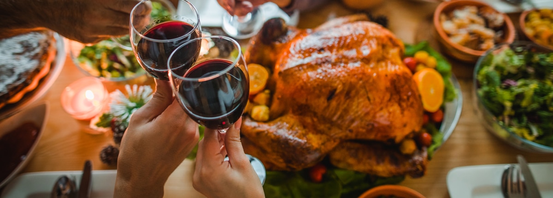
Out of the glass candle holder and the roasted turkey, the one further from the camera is the glass candle holder.
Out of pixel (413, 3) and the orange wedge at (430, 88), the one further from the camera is pixel (413, 3).
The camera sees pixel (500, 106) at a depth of 63 centimetres.
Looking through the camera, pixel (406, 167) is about 56 centimetres away.
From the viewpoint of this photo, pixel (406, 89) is 57 centimetres away.
